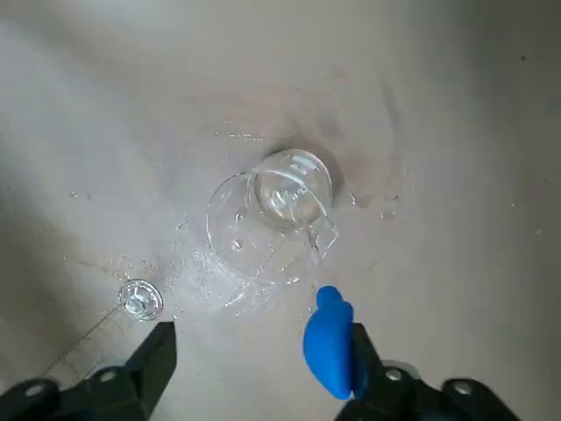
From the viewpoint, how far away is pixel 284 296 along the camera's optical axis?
40.2 cm

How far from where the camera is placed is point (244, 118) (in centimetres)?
34.6

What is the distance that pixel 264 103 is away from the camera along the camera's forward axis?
0.338 m

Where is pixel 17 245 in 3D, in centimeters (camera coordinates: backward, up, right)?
(-45.2, -4.4, -35.4)

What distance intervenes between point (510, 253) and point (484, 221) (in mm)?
44

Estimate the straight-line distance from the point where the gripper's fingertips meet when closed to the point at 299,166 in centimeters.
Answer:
20.5

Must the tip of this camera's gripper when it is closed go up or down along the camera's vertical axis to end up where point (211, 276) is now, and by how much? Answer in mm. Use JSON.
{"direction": "down", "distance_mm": 24}

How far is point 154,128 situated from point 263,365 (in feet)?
1.048

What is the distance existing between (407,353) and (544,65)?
319mm

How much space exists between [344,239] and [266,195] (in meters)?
0.098

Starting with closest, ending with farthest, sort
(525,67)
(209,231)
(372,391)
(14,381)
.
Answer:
(372,391)
(525,67)
(209,231)
(14,381)

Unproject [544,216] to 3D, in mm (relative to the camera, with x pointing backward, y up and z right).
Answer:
(-323, -4, 253)

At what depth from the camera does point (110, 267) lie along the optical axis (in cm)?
43.5

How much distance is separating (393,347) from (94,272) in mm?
388

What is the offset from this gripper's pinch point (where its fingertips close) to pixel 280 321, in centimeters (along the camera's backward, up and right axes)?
(-25.8, -7.9, 0.8)

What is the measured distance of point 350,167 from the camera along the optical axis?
343 millimetres

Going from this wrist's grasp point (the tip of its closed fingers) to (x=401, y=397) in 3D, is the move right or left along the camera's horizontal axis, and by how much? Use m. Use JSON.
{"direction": "right", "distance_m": 0.040}

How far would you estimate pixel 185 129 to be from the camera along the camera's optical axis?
14.21 inches

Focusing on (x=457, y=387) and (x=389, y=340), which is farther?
(x=389, y=340)

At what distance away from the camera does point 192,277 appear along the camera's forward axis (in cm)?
41.7

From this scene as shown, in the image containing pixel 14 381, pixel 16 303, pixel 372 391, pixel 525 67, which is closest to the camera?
pixel 372 391

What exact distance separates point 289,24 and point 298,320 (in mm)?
319

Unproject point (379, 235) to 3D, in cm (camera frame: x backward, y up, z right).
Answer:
(-35.9, -2.5, 10.3)

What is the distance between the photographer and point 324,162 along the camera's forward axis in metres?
0.346

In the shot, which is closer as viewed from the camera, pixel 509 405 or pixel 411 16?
pixel 411 16

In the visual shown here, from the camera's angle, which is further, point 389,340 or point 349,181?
point 389,340

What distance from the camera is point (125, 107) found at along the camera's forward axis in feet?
1.199
